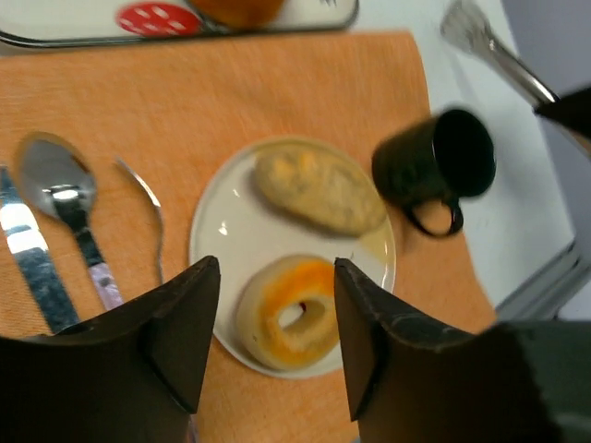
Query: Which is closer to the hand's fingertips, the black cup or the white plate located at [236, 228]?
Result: white plate
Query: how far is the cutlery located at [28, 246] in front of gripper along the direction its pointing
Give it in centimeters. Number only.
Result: 4.8
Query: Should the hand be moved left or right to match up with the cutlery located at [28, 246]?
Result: left
